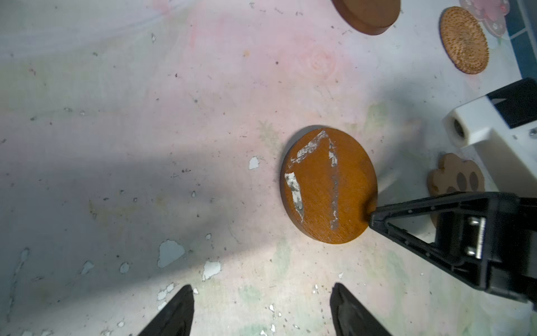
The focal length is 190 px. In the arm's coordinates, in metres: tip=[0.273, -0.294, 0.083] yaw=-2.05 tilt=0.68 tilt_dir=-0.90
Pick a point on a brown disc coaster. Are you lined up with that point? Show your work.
Brown disc coaster: pixel (327, 174)
Going straight down, the gripper lands at: (234, 258)
Error right in the image ≈ 0.088 m
Error up in the image ≈ 0.069 m
Image right, in the arm's axes = (cos(yaw), sin(yaw)) = (cos(-2.05), sin(-2.05)) = (-0.461, -0.887)
Image up, in the arm's axes = (-sin(yaw), cos(yaw)) = (0.887, -0.461)
Move = error right × image right + error up × image up = 0.088 × (-0.461, -0.887) + 0.069 × (0.887, -0.461) = (0.021, -0.110) m
New position = tip + move = (0.273, -0.294) + (0.021, -0.110) = (0.294, -0.404) m
Length of the move = √(0.021² + (-0.110)²) = 0.112 m
Lined up (within 0.02 m)? 0.112 ≥ 0.02, so no
